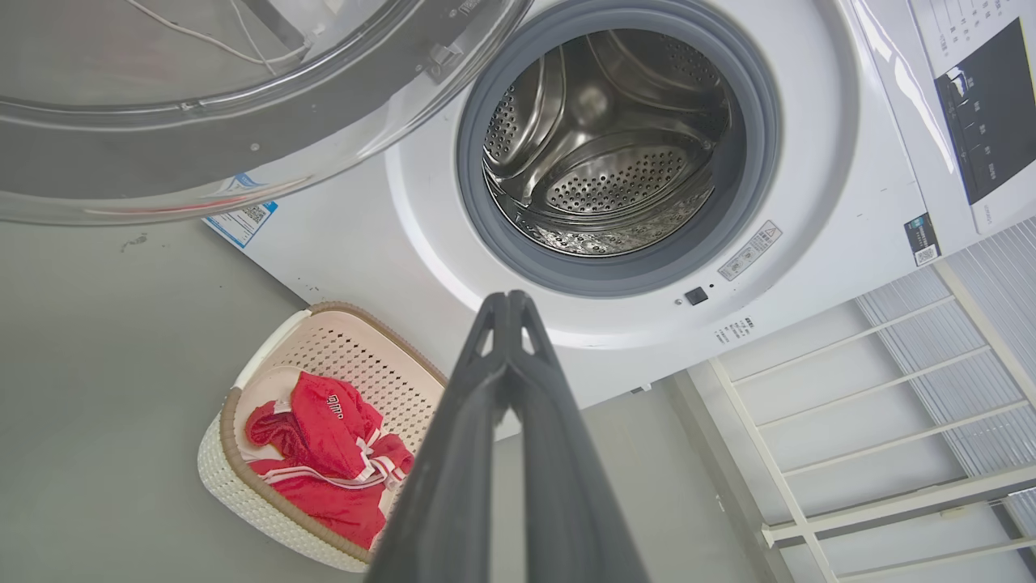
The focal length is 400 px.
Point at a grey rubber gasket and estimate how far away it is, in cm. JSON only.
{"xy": [631, 274], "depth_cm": 52.4}
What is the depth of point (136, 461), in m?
0.39
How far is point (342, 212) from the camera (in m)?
0.49
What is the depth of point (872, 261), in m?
0.44
